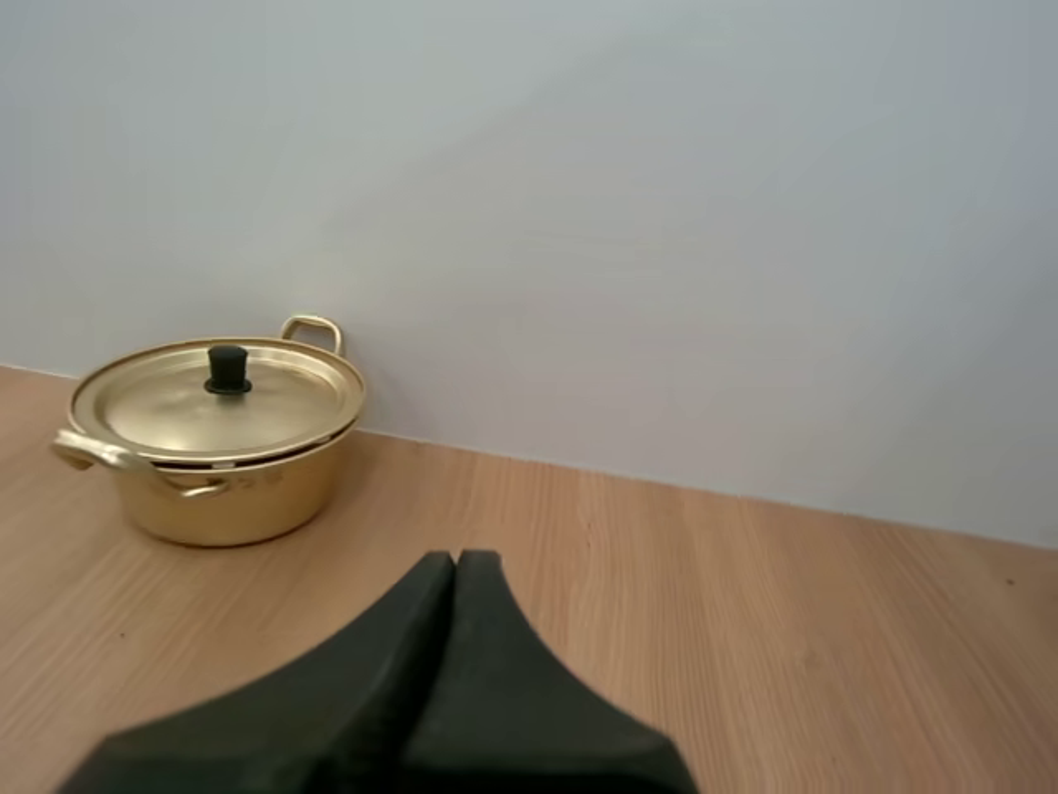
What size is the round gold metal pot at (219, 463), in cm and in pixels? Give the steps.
True size ≈ 13.8 cm
Edge pixels: (105, 467), (358, 410)
Size in pixels = √((358 − 105)² + (467 − 410)²) = 259 px
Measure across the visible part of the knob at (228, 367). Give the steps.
True size ≈ 2.9 cm
Edge pixels: (228, 346), (228, 394)
Size in pixels = 394 − 346 = 48 px
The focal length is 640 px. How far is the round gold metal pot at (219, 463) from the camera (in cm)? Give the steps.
Depth = focal length × true size / size in pixels = 640 × 13.8 / 259 = 34.1 cm
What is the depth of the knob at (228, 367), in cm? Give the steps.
Depth = focal length × true size / size in pixels = 640 × 2.9 / 48 = 38.7 cm
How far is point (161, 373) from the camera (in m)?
0.42
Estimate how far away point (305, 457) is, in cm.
36.1
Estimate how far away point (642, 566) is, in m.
0.42
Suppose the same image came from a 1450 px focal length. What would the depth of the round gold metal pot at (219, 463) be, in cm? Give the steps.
Depth = focal length × true size / size in pixels = 1450 × 13.8 / 259 = 77.3 cm
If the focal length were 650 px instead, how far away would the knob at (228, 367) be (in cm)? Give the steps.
Depth = focal length × true size / size in pixels = 650 × 2.9 / 48 = 39.3 cm
